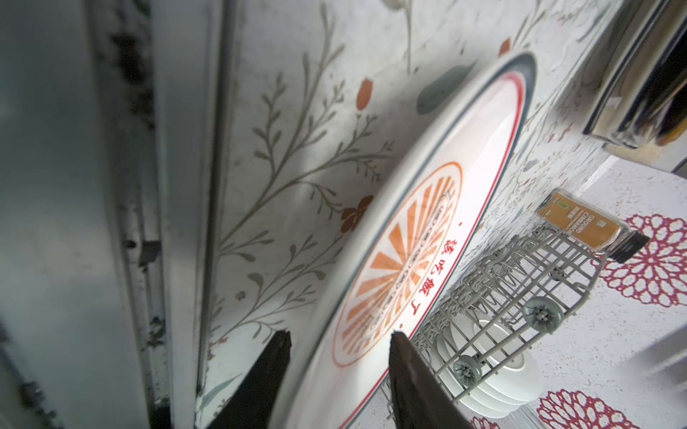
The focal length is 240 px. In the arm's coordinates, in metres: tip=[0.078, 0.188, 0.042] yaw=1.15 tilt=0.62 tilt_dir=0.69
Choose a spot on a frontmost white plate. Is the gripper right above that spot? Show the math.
Frontmost white plate: pixel (402, 254)
Spot straight below the gripper: (302, 282)
Error right in the picture: about 0.043 m
Error up in the picture: about 0.011 m
Picture right, in the arm's axes = (cos(yaw), sin(yaw)) = (cos(1.15), sin(1.15)) = (0.408, 0.913)
Picture up, in the arm's axes = (-sin(yaw), cos(yaw)) = (-0.913, 0.408)
Move = error right * picture right + error up * picture up = 0.043 * (0.408, 0.913) + 0.011 * (-0.913, 0.408) = (0.008, 0.044) m
Target = tip + move = (0.078, 0.188) + (0.008, 0.044) = (0.086, 0.232) m
Distance to move = sqrt(0.008^2 + 0.044^2) = 0.045 m
Lined up (within 0.02 m)? 0.045 >= 0.02, so no
